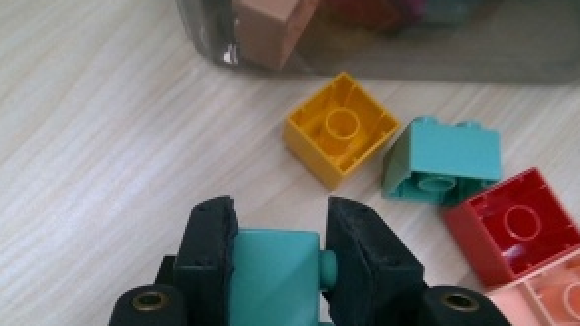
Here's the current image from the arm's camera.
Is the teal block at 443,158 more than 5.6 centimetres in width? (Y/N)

N

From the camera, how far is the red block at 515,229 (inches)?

The red block at 515,229 sits about 6.3 inches away.

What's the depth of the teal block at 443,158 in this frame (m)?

Approximately 0.150 metres.

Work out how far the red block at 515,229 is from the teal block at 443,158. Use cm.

Approximately 4.1 centimetres.

